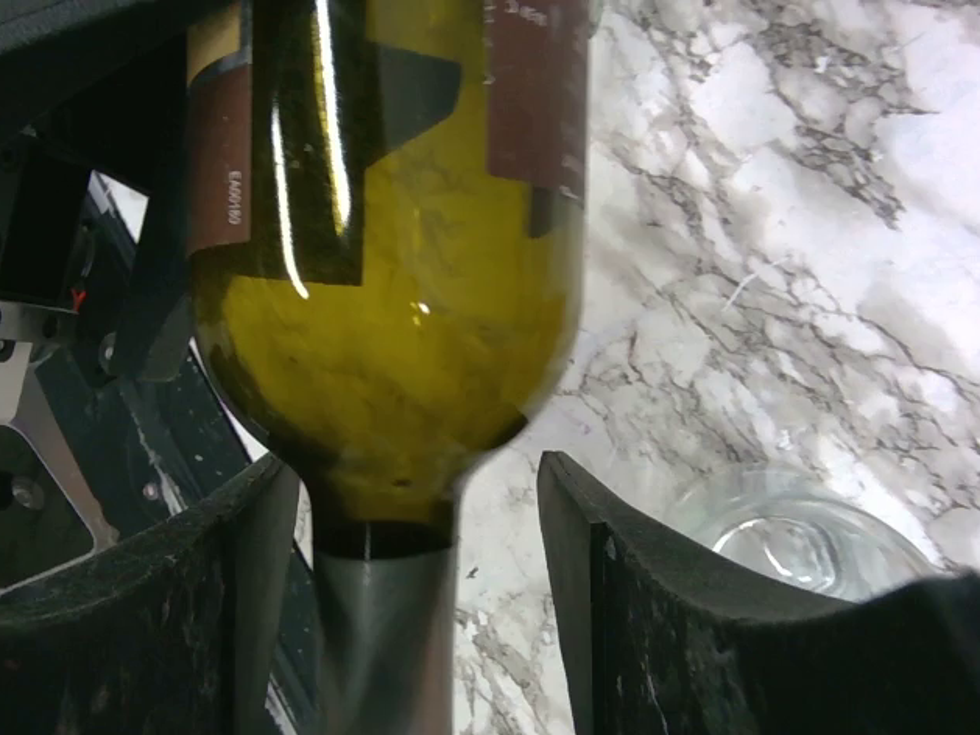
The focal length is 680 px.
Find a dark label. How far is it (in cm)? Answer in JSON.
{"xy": [539, 31], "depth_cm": 10.3}
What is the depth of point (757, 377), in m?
0.347
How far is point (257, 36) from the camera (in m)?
0.097
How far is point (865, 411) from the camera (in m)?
0.330
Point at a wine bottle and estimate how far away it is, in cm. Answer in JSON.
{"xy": [388, 109], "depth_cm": 9.5}
